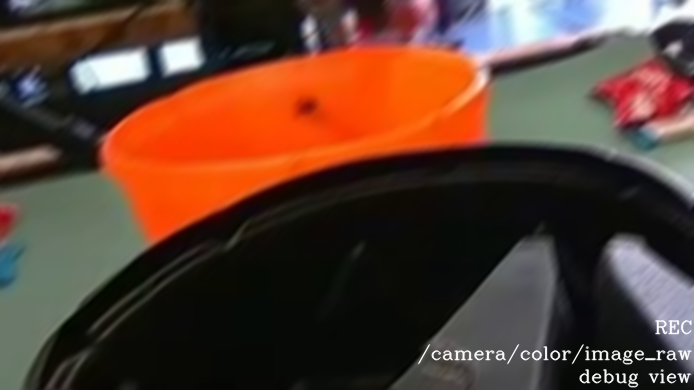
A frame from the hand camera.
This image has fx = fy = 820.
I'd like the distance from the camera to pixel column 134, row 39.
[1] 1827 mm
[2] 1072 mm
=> [1] 1827 mm
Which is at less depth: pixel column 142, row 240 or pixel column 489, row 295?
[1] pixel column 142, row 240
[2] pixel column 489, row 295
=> [2] pixel column 489, row 295
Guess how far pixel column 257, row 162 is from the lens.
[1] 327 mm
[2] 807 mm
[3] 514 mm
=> [1] 327 mm
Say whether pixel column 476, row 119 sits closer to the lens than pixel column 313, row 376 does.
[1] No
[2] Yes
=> [1] No
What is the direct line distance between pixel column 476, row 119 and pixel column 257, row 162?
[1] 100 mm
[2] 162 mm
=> [1] 100 mm
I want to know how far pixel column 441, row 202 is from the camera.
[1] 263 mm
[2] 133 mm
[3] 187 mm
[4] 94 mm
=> [1] 263 mm
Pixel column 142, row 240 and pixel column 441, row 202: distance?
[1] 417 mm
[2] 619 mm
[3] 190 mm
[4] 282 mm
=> [1] 417 mm
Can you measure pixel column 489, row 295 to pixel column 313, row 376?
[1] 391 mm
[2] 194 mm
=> [2] 194 mm
